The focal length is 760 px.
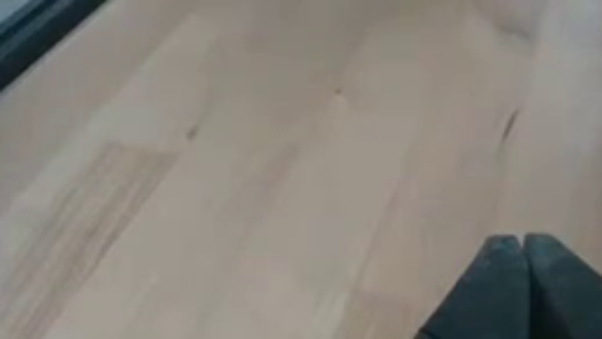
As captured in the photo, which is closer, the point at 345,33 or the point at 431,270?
the point at 431,270

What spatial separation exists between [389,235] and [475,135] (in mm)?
79

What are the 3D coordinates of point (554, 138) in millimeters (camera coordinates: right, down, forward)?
(126, -16, 357)

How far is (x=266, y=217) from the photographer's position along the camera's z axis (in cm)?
31.9

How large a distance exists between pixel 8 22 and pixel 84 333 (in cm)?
19.4

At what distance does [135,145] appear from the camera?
0.350 meters

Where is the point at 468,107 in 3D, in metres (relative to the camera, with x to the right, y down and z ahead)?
(0.086, -0.031, 0.373)

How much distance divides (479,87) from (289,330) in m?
0.176

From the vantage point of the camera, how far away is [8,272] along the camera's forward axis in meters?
0.298

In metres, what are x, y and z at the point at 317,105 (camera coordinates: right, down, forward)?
(0.010, -0.031, 0.371)

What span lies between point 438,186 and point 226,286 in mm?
103

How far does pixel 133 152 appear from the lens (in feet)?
1.136

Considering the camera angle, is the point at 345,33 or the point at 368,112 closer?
the point at 368,112

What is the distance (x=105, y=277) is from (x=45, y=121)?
0.316ft

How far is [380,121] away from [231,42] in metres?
0.097

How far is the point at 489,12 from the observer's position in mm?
437

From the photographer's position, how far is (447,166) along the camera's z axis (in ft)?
1.123

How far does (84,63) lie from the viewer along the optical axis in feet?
1.285

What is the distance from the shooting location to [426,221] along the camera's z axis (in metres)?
0.317

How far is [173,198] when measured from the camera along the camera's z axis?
1.072ft

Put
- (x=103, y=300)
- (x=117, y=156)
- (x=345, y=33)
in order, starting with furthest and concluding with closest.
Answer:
(x=345, y=33), (x=117, y=156), (x=103, y=300)

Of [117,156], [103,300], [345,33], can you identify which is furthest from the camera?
[345,33]
